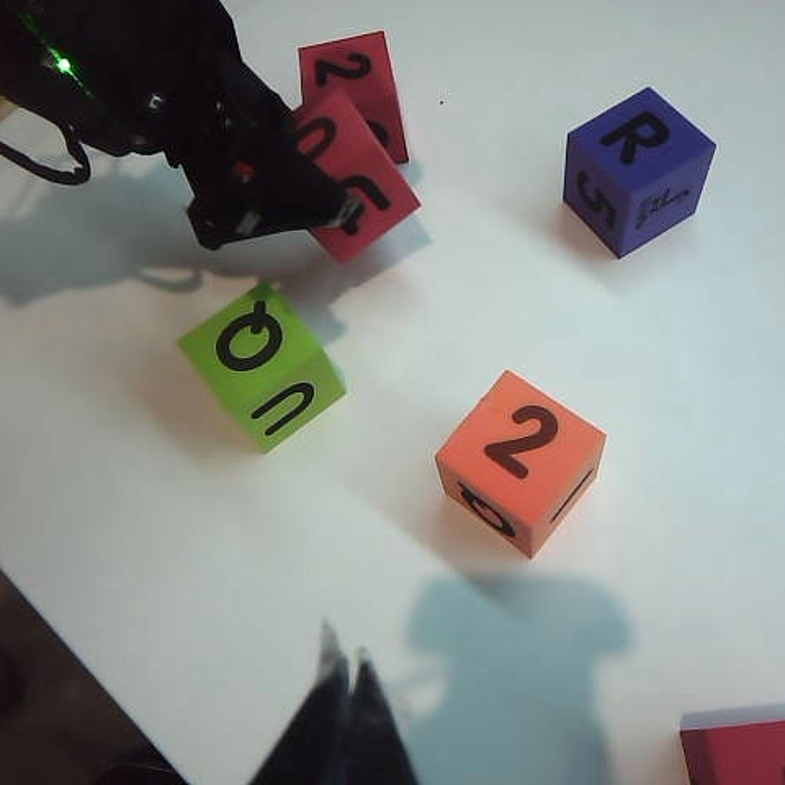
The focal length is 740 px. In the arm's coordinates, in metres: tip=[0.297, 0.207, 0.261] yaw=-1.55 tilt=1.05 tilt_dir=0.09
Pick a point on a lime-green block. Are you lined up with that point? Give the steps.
Lime-green block: at (255, 355)
Going straight down, the gripper lands at: (468, 758)
Error right in the picture ≈ -0.091 m
Error up in the picture ≈ 0.161 m
Picture right, in the arm's axes = (cos(yaw), sin(yaw)) = (cos(-1.55), sin(-1.55)) = (0.021, -1.000)
Picture up, in the arm's axes = (-sin(yaw), cos(yaw)) = (1.000, 0.021)
Move = error right * picture right + error up * picture up = -0.091 * (0.021, -1.000) + 0.161 * (1.000, 0.021) = (0.159, 0.094) m
New position = tip + move = (0.297, 0.207) + (0.159, 0.094) = (0.456, 0.301) m
Length of the move = sqrt(0.159^2 + 0.094^2) = 0.185 m
Lined up (within 0.02 m)? 0.185 >= 0.02, so no
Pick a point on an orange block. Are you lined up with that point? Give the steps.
Orange block: at (517, 462)
Going straight down, the gripper lands at: (468, 758)
Error right in the picture ≈ 0.025 m
Error up in the picture ≈ 0.105 m
Picture right, in the arm's axes = (cos(yaw), sin(yaw)) = (cos(-1.55), sin(-1.55)) = (0.021, -1.000)
Picture up, in the arm's axes = (-sin(yaw), cos(yaw)) = (1.000, 0.021)
Move = error right * picture right + error up * picture up = 0.025 * (0.021, -1.000) + 0.105 * (1.000, 0.021) = (0.106, -0.023) m
New position = tip + move = (0.297, 0.207) + (0.106, -0.023) = (0.403, 0.184) m
Length of the move = sqrt(0.106^2 + (-0.023)^2) = 0.108 m
Lined up (within 0.02 m)? 0.108 >= 0.02, so no
